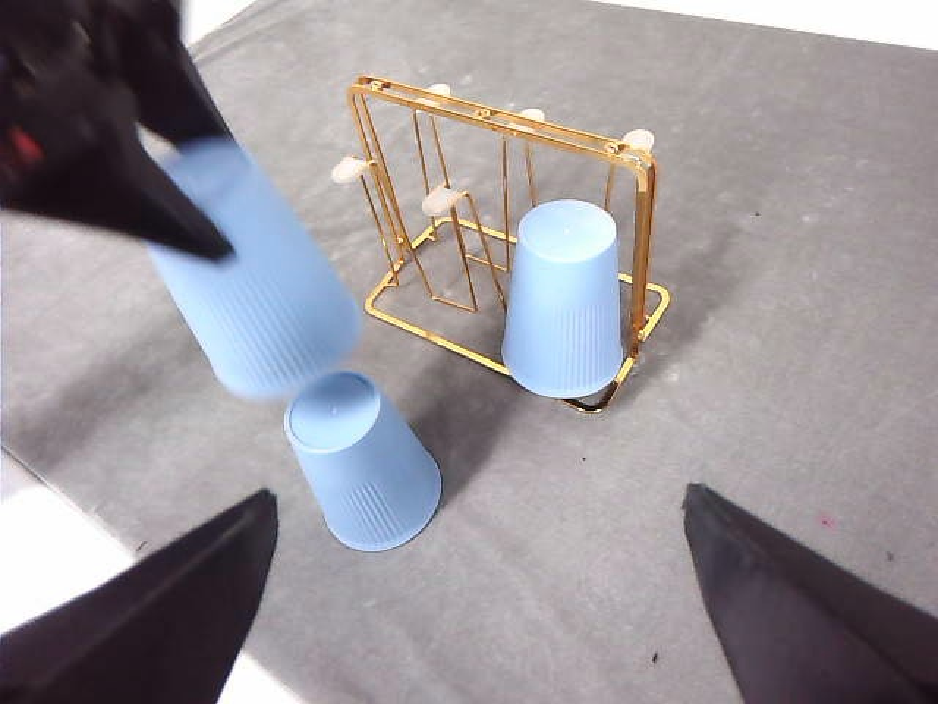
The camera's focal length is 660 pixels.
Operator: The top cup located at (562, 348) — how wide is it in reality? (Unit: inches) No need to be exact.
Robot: ~3 in
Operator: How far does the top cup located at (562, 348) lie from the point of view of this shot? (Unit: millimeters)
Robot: ~405 mm
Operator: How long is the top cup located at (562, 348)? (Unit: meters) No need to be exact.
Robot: ~0.13 m
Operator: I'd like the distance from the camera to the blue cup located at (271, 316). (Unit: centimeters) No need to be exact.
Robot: ~28 cm
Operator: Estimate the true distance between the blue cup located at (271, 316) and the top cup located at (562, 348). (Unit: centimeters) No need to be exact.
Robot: ~19 cm
